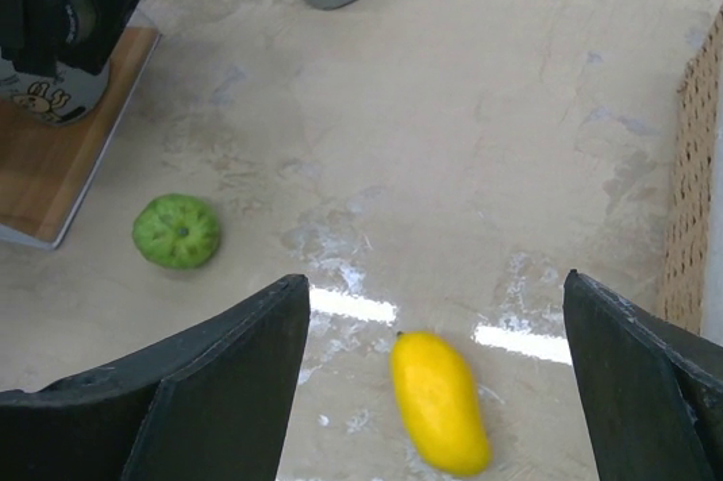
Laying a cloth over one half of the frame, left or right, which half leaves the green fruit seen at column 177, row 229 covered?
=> left
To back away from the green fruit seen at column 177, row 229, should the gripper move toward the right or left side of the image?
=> right
